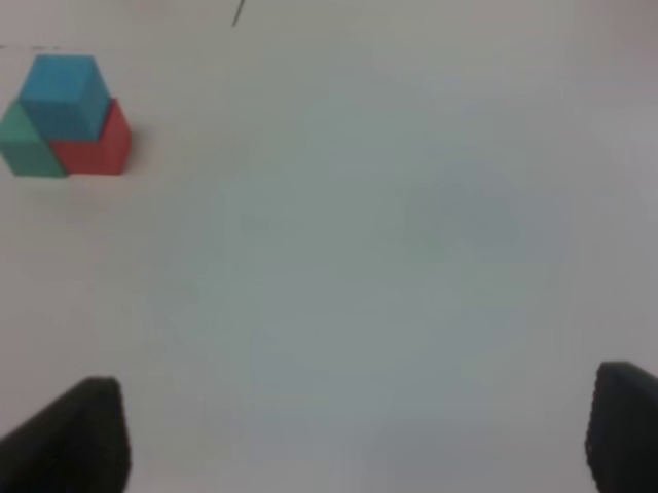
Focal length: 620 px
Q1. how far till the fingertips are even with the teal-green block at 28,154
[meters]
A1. 0.348 meters

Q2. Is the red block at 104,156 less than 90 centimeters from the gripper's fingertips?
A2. yep

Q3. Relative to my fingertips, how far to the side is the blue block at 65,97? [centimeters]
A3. left: 16.8 centimeters

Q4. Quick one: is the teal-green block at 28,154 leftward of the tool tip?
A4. yep

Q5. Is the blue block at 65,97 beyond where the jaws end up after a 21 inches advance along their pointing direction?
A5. nope

